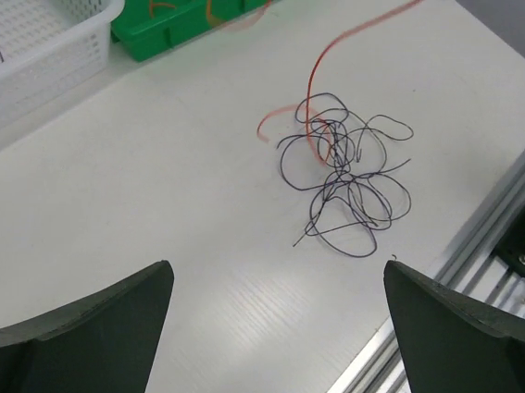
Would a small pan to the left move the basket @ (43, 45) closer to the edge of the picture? no
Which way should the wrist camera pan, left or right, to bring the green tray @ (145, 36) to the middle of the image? left
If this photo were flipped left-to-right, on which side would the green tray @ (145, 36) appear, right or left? right
